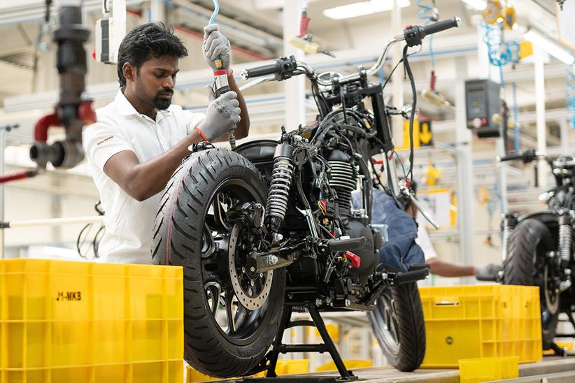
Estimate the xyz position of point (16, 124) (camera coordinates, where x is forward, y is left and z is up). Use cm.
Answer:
(596, 199, 49)

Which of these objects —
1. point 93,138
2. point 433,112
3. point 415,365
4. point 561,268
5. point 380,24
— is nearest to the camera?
point 93,138

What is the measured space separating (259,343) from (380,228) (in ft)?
3.18

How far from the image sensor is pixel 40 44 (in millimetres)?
2178

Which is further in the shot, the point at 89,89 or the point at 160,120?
the point at 89,89

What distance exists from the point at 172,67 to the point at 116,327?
4.06 feet

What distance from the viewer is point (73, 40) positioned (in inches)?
45.5

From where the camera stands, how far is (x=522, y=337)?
14.6ft

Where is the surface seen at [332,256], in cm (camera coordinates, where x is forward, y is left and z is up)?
(291, -16, -23)

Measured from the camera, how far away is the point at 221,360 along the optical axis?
2.37m

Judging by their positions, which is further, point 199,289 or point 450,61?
point 450,61

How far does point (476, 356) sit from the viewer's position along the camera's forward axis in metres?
4.12

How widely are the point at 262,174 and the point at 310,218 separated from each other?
293 mm

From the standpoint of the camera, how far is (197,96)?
13680 millimetres

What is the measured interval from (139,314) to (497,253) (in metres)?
18.1

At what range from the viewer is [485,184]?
13.5 metres

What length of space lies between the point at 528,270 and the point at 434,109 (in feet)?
35.9

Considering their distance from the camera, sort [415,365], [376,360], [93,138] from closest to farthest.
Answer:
[93,138]
[415,365]
[376,360]

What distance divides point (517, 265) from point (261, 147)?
263 cm

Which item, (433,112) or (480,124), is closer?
(480,124)

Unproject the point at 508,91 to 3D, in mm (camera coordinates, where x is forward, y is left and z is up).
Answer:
(14531, -3971, 1788)

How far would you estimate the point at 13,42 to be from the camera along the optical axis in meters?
9.81

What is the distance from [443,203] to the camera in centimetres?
843
